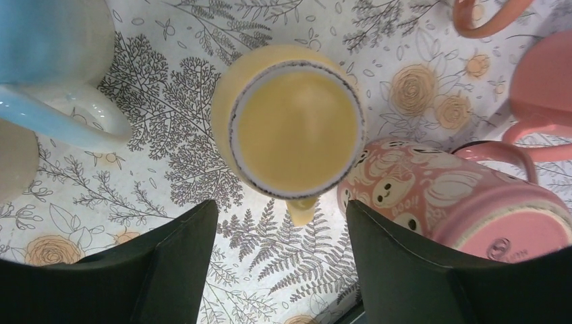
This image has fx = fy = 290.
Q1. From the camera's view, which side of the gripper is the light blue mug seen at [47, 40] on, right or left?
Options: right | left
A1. left

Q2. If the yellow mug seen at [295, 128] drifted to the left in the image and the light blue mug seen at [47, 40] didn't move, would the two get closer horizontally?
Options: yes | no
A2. yes

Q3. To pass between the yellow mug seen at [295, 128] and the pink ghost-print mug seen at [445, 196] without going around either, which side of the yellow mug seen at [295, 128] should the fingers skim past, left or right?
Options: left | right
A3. right

